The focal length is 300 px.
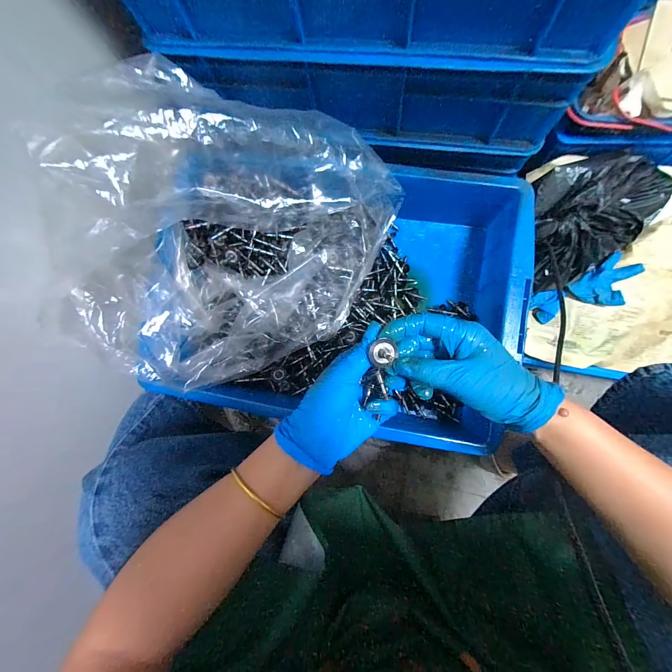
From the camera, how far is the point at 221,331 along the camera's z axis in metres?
0.452

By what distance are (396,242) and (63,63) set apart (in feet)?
1.492

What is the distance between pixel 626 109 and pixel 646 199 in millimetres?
142

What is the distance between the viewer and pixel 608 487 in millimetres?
214

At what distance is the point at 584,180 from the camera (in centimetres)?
49.5

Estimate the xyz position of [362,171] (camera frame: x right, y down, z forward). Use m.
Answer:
(0.033, -0.206, 0.381)

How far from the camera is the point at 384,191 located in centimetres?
40.1

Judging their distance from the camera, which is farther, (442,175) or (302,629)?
(442,175)

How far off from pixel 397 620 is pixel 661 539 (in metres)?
0.261

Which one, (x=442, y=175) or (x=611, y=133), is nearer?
(x=442, y=175)

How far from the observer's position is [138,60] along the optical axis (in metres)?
0.311

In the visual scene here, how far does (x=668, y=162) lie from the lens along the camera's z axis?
0.542 m

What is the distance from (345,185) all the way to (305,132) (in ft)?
0.236

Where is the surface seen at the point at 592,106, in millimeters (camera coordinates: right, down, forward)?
(437, -392, 519)

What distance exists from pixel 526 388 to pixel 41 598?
2.198 ft

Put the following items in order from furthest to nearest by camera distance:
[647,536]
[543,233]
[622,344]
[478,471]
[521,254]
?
[478,471]
[622,344]
[543,233]
[521,254]
[647,536]

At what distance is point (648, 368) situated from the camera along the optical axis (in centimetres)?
38.7

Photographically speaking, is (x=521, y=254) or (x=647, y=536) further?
(x=521, y=254)

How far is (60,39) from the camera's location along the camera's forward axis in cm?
31.7

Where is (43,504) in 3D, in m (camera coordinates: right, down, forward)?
(-0.394, 0.226, 0.409)

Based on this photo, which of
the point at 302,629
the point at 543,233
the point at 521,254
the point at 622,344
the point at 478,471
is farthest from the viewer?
the point at 478,471

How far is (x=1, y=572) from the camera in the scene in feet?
1.223

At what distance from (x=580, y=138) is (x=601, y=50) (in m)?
0.315
